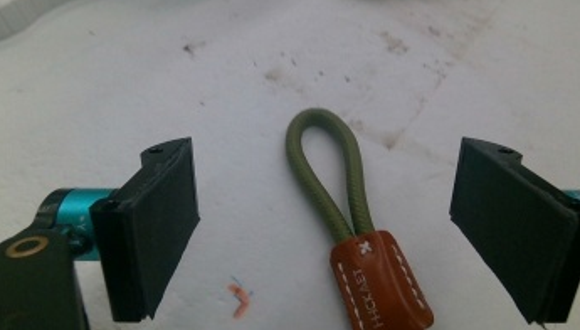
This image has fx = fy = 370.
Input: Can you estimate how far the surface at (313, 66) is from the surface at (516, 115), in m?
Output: 0.11 meters
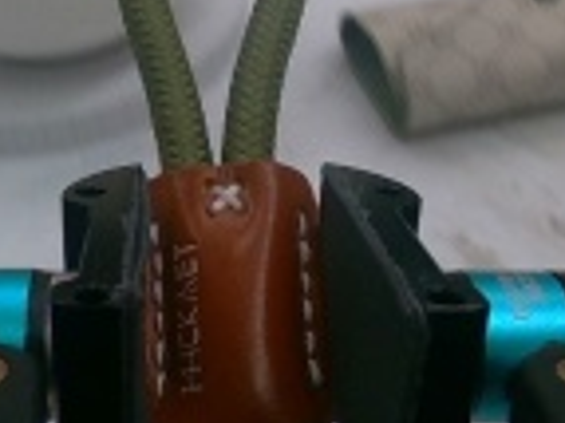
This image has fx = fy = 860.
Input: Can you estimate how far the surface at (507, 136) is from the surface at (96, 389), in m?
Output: 0.25 meters
